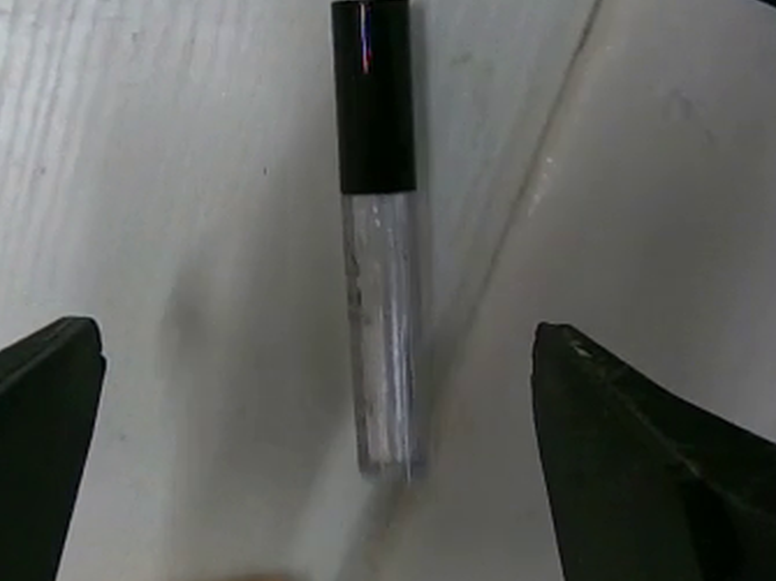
Query: Which way, rightward or leftward in the camera's view, must the black cap at pixel column 374, row 98 be slid to knock into the raised white strip?
1) leftward 2) rightward
Result: 2)
Query: If the black cap at pixel column 374, row 98 is dragged toward the raised white strip, which side of the black cap at pixel column 374, row 98 trails, left or right?
1) left 2) right
Result: 1)
